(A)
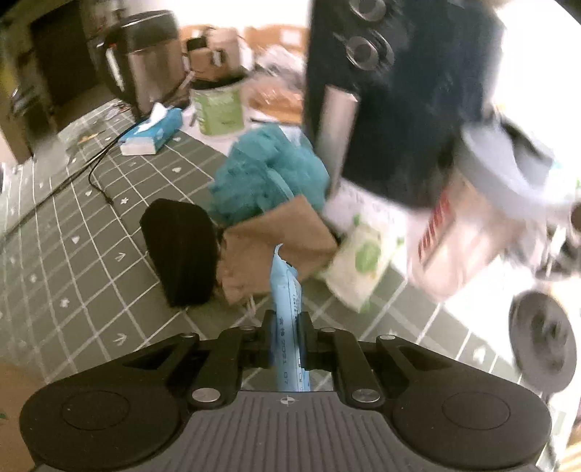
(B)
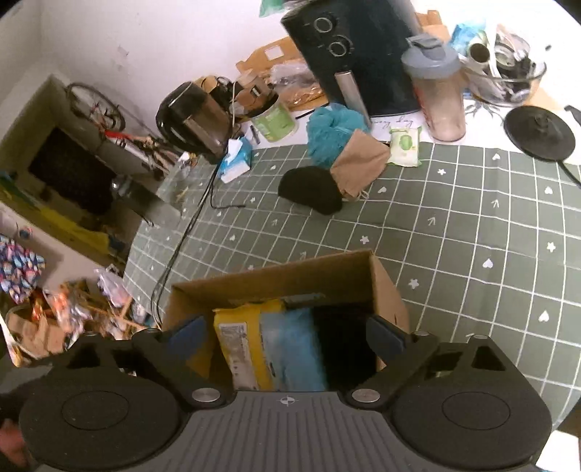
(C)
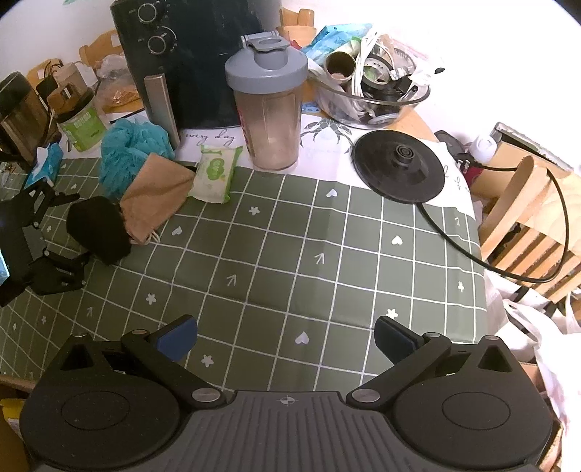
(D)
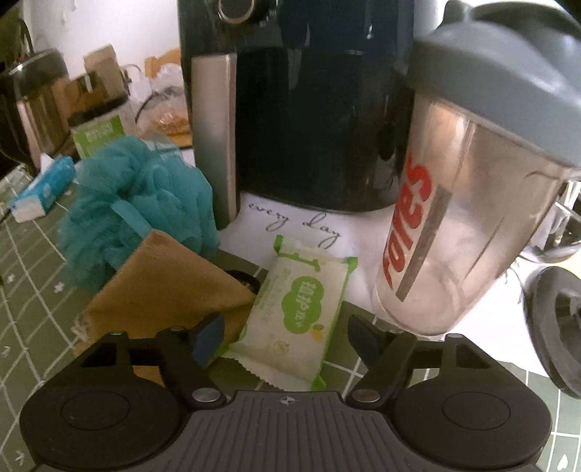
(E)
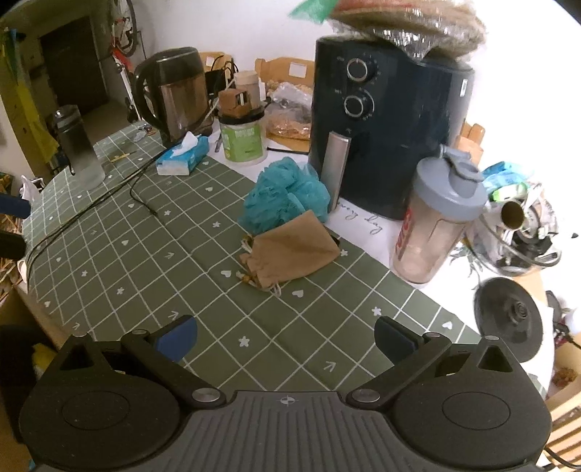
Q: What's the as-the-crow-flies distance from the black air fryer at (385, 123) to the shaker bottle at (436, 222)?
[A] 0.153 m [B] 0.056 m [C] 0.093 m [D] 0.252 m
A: A
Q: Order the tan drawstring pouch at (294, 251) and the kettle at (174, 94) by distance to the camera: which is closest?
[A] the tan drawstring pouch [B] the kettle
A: A
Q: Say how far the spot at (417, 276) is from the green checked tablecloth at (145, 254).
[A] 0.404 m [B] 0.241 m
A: A
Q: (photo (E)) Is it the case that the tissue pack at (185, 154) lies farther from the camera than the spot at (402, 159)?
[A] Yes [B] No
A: A
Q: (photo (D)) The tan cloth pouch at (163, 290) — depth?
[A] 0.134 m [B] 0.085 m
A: A
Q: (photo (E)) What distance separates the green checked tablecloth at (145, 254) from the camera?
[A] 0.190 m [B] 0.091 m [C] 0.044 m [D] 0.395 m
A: D
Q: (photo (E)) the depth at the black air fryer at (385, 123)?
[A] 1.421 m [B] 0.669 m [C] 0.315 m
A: C
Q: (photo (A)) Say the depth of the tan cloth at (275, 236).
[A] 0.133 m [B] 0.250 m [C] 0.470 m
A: B
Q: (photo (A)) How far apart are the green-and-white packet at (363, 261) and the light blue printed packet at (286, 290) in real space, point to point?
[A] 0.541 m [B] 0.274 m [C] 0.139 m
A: C
